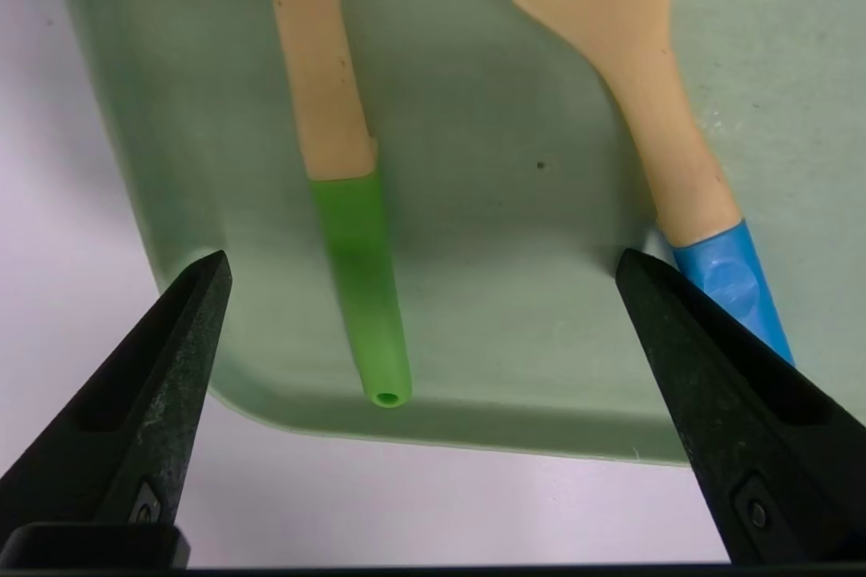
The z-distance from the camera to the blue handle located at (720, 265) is 11.0 cm.
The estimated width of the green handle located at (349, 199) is 1.4 cm.
